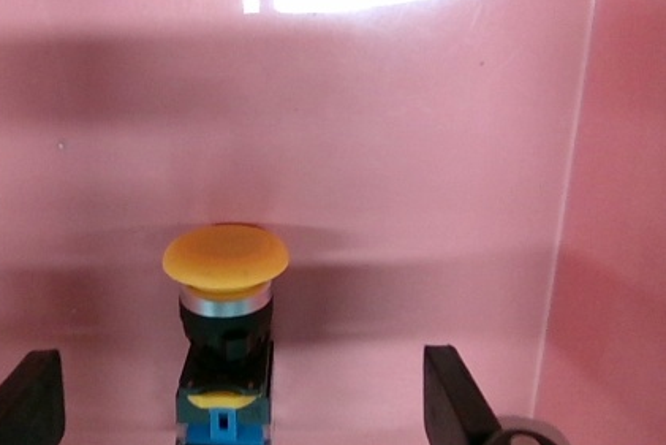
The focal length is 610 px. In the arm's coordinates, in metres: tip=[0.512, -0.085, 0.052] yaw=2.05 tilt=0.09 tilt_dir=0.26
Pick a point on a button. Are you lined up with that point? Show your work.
Button: pixel (225, 372)
Going straight down, the gripper lands at: (248, 318)
Offset right in the picture ≈ -0.008 m
Offset up in the picture ≈ -0.018 m
Picture right, in the arm's axes = (cos(yaw), sin(yaw)) = (cos(2.05), sin(2.05)) = (-0.461, 0.887)
Picture up, in the arm's axes = (-sin(yaw), cos(yaw)) = (-0.887, -0.461)
Move = offset right × picture right + offset up × picture up = -0.008 × (-0.461, 0.887) + (-0.018) × (-0.887, -0.461) = (0.020, 0.001) m
Target = tip + move = (0.512, -0.085) + (0.020, 0.001) = (0.532, -0.084) m
Length of the move = √(0.020² + 0.001²) = 0.02002 m
Lined up (within 0.02 m)? 0.02002 ≥ 0.02, so no
